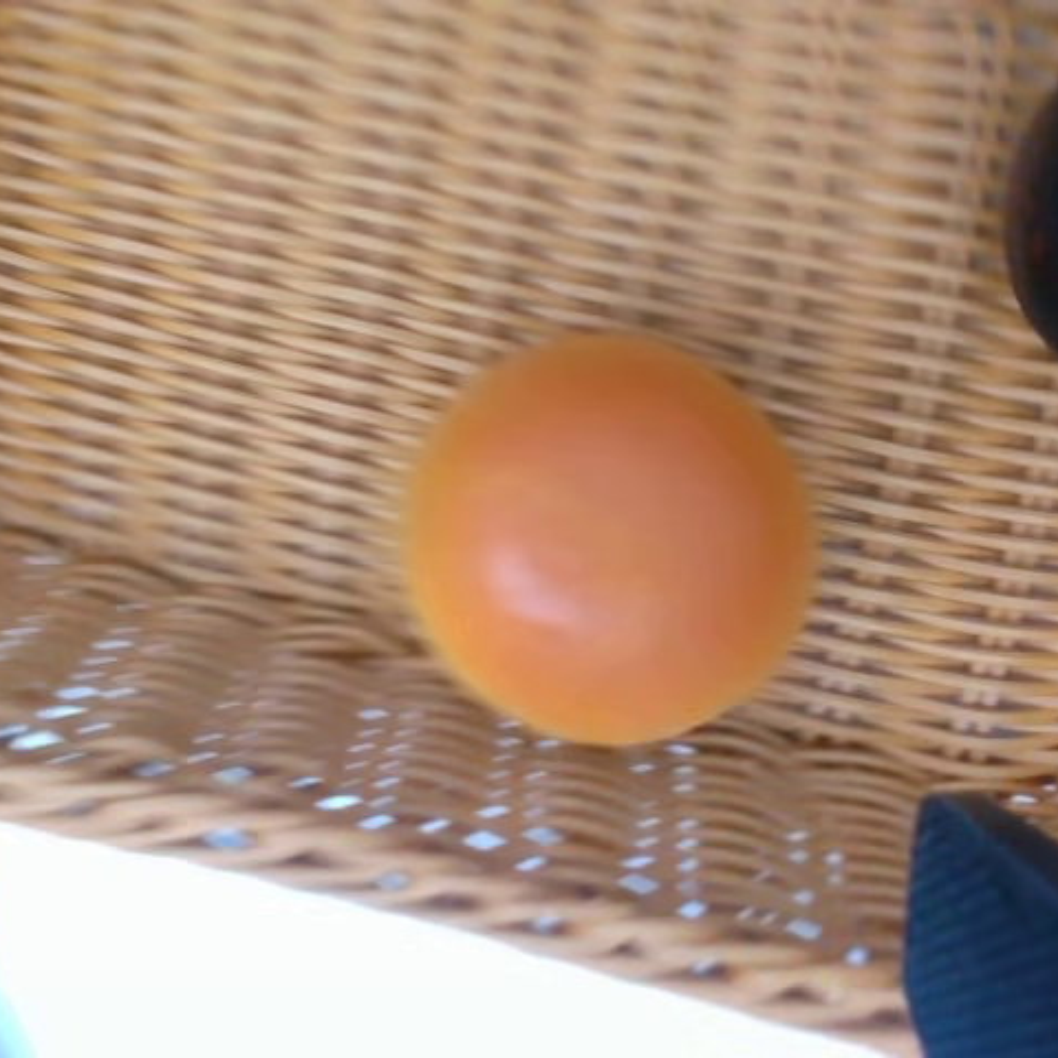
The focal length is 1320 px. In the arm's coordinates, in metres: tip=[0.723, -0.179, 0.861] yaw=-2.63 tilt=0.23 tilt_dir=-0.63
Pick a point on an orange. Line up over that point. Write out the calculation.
Orange: at (611, 523)
Going straight down, the gripper lands at: (483, 608)
Gap right in the image ≈ 0.021 m
Gap up in the image ≈ 0.015 m
Image right, in the arm's axes = (cos(yaw), sin(yaw)) = (cos(-2.63), sin(-2.63)) = (-0.872, -0.490)
Image up, in the arm's axes = (-sin(yaw), cos(yaw)) = (0.490, -0.872)
Move = gap right × image right + gap up × image up = 0.021 × (-0.872, -0.490) + 0.015 × (0.490, -0.872) = (-0.011, -0.023) m
New position = tip + move = (0.723, -0.179) + (-0.011, -0.023) = (0.712, -0.202) m
Distance to move = √((-0.011)² + (-0.023)²) = 0.025 m
Lined up before the move (within 0.02 m)? 0.025 ≥ 0.02, so no
